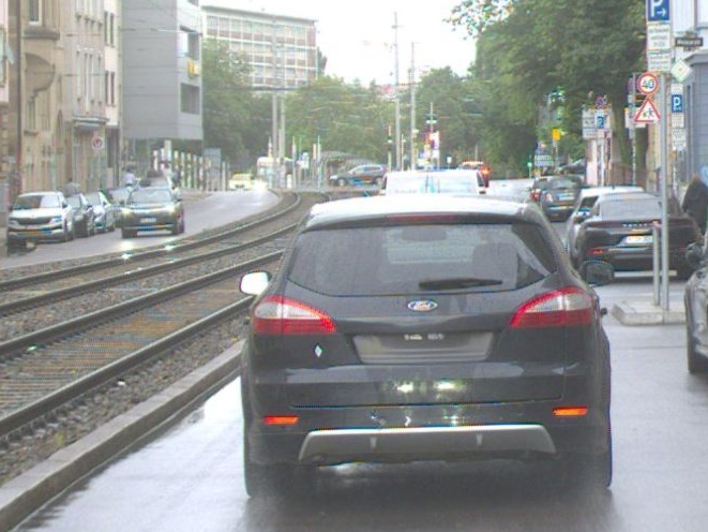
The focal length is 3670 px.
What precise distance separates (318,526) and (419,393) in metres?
0.76

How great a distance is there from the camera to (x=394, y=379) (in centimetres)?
1688

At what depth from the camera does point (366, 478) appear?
54.5 ft

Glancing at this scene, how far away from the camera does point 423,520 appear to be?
16400mm

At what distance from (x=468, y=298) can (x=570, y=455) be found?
0.86 m

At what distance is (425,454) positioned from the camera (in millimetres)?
17397

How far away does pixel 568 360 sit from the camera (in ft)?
55.0

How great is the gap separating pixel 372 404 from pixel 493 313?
71cm

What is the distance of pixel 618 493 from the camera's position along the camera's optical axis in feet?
56.1

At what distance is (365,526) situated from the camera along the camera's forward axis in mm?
16426

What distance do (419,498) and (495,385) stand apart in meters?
0.64

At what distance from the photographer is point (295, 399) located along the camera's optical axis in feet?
55.4

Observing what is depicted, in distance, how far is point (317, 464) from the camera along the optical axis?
55.2 ft

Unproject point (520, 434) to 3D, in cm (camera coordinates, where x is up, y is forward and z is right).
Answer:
(-76, 1673, 76)

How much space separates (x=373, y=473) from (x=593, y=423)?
1.05m

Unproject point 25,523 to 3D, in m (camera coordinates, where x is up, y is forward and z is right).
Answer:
(-1.13, 16.23, -1.45)

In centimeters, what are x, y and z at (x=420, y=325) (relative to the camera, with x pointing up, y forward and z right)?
(-27, 1670, 30)

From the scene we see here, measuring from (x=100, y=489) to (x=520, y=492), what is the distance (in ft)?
6.46
